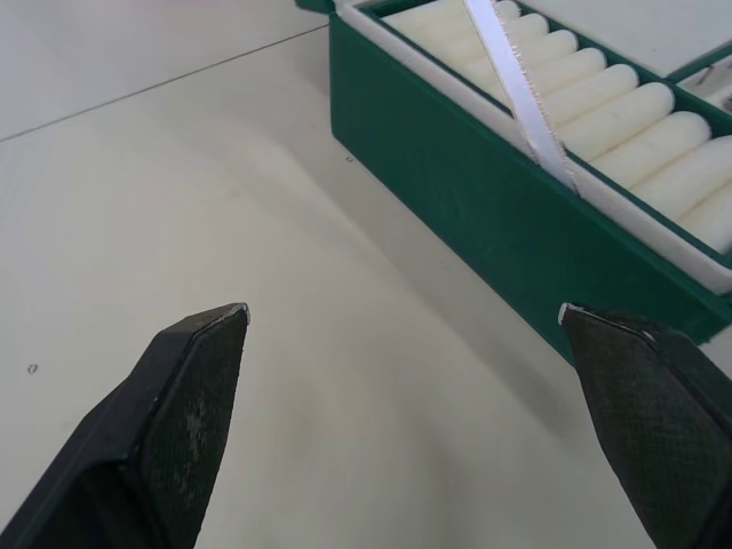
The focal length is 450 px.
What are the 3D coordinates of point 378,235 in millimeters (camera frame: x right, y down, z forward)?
(5, -16, 192)

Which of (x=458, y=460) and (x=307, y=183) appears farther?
(x=307, y=183)

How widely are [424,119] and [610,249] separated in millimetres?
78

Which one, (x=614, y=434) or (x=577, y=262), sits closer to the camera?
(x=614, y=434)

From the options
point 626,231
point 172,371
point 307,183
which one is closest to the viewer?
point 172,371

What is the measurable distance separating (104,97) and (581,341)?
26.1 cm

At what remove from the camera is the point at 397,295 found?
17.5 centimetres

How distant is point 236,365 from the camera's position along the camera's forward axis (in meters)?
0.091

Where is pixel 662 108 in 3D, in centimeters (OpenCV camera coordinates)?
(10.3, -5.7, 15.5)

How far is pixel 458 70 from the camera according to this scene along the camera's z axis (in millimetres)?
162

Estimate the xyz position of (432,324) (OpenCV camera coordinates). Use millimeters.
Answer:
(25, 19, 167)

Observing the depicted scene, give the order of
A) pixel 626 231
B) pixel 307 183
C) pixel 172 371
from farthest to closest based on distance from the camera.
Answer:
pixel 307 183
pixel 626 231
pixel 172 371

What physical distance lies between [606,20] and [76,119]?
0.831ft

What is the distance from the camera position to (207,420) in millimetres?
74

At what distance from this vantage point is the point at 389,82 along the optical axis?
16.8cm

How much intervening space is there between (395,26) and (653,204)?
0.379 ft

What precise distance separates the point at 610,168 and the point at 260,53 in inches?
8.51

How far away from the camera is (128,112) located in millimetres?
233

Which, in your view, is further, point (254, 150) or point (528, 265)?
point (254, 150)

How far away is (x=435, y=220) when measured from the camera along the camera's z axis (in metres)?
0.185

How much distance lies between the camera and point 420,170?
0.583ft

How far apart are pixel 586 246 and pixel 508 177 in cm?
3.1

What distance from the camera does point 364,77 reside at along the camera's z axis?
0.589 feet
